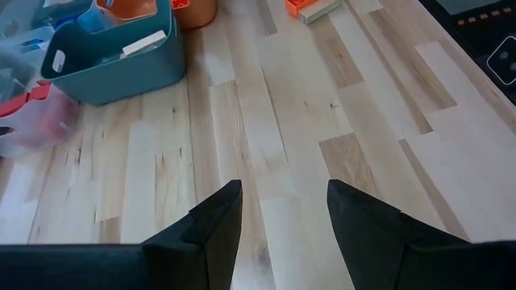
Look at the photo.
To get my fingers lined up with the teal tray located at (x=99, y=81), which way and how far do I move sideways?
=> About 24.9 centimetres to the left, I think.
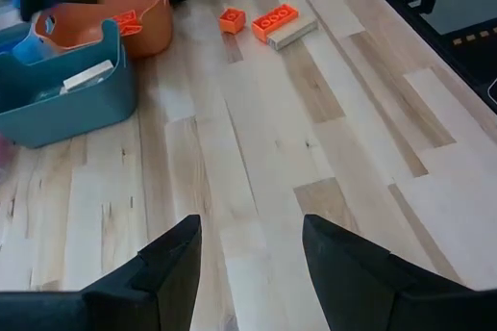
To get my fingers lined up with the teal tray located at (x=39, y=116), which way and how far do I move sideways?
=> About 24.2 centimetres to the left, I think.
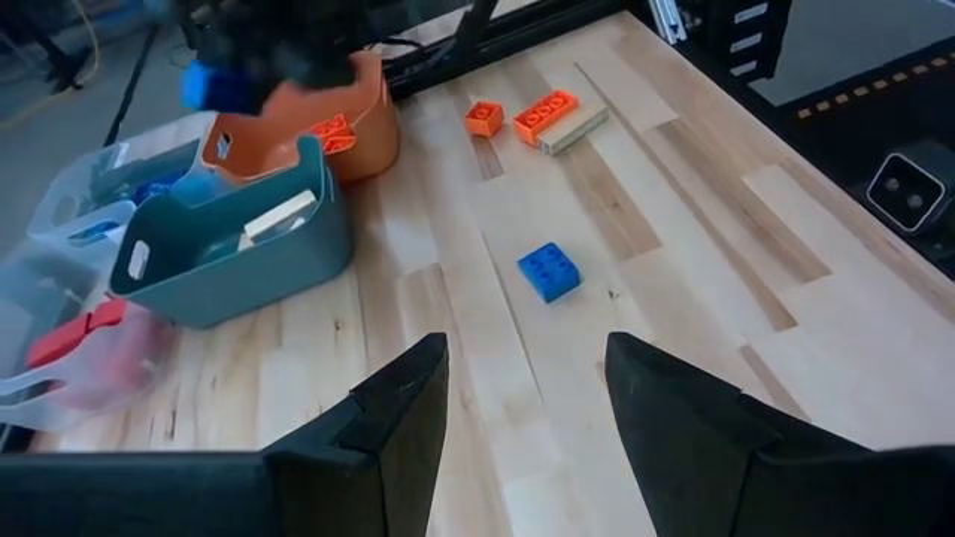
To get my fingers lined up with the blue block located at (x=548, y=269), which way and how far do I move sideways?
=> About 4.1 centimetres to the right, I think.
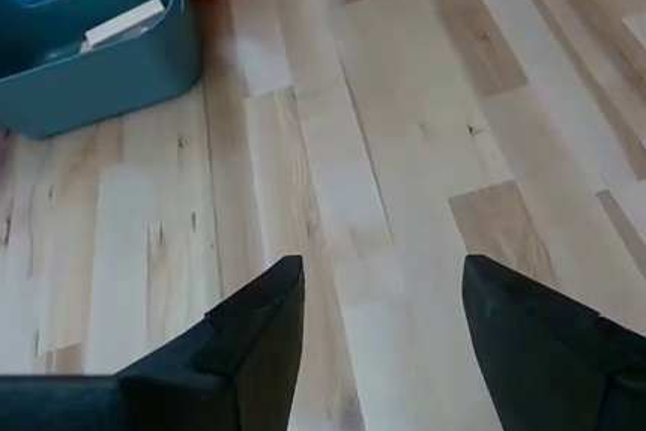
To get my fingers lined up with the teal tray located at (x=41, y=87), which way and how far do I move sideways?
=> About 24.7 centimetres to the left, I think.
